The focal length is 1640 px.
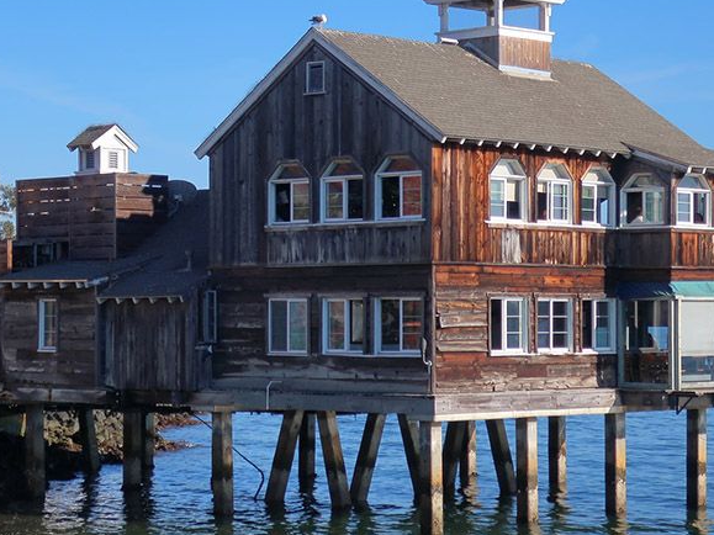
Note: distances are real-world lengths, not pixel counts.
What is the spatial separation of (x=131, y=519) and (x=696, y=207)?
680 inches

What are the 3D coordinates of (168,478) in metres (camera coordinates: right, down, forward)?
(-6.25, 7.00, 53.92)

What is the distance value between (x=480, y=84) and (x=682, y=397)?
9.67 metres

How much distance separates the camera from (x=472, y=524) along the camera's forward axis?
1731 inches

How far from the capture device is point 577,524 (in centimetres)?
4427

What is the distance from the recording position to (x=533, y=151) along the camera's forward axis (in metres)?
40.7

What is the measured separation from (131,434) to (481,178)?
50.3 feet

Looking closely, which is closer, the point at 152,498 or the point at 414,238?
the point at 414,238

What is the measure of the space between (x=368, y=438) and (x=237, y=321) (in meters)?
5.87

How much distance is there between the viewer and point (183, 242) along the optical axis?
4841 cm

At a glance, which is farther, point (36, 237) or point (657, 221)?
point (36, 237)

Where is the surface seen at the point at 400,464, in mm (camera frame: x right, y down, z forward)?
(1616, 7369, 61347)

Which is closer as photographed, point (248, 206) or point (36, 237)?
point (248, 206)

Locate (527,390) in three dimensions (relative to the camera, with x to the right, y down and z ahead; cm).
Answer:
(418, 302, 4038)

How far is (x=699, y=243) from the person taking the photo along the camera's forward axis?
42.5 metres

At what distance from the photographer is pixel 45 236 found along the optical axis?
50508 mm

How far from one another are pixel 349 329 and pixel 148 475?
16.5 m

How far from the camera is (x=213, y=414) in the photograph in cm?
4307

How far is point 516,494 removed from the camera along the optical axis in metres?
48.1

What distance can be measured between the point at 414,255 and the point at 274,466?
924 cm

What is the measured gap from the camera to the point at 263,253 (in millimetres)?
41980
